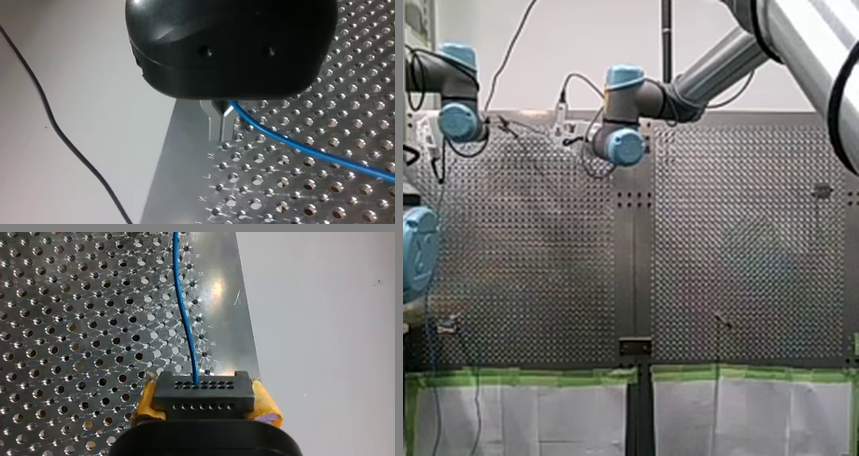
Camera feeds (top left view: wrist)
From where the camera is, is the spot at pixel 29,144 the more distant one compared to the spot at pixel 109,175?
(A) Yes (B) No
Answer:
(A)
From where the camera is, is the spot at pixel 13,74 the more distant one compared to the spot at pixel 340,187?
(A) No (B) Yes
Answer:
(B)
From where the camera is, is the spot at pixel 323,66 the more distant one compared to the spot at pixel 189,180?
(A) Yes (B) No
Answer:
(A)
